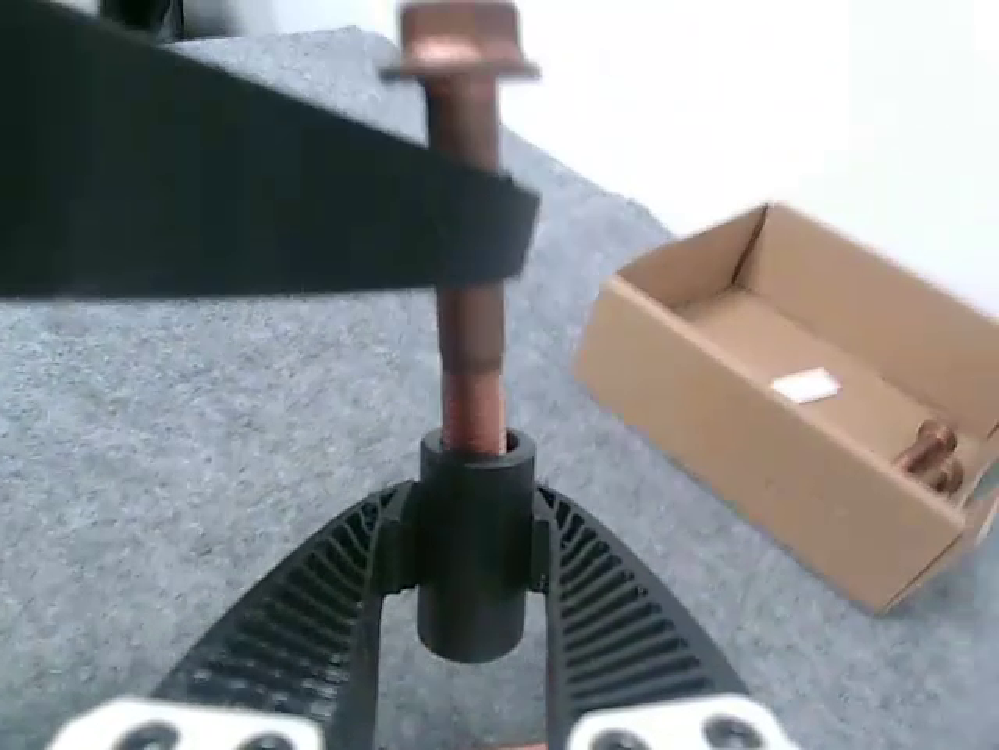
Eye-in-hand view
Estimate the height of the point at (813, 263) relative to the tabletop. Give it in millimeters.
44
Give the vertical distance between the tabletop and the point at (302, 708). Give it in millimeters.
170
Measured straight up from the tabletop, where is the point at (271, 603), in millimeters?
163
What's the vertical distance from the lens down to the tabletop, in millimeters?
252
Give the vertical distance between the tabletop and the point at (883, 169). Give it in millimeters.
104
